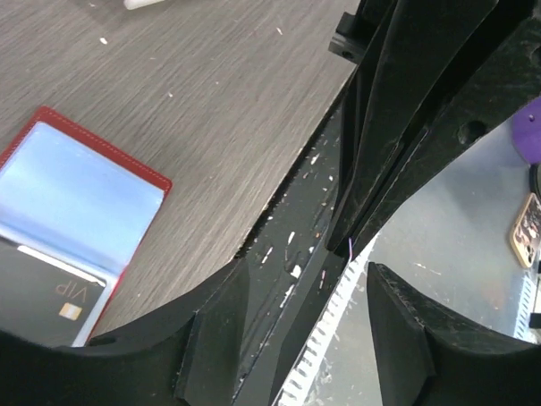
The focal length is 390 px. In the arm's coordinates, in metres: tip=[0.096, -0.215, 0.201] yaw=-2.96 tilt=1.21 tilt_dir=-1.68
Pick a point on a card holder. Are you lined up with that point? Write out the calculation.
Card holder: at (38, 241)
Spot straight below the gripper: (155, 285)
Gap right in the picture ≈ -0.080 m
Gap up in the picture ≈ 0.025 m
Picture right, in the arm's axes = (cos(yaw), sin(yaw)) = (cos(-2.96), sin(-2.96)) = (-0.984, -0.181)
Picture up, in the arm's axes = (-sin(yaw), cos(yaw)) = (0.181, -0.984)
Move = gap right × picture right + gap up × picture up = -0.080 × (-0.984, -0.181) + 0.025 × (0.181, -0.984) = (0.083, -0.010) m
Goal = tip + move = (0.096, -0.215) + (0.083, -0.010) = (0.179, -0.225) m
Length of the move = √(0.083² + (-0.010)²) = 0.084 m
Lined up (within 0.02 m)? 0.084 ≥ 0.02, so no
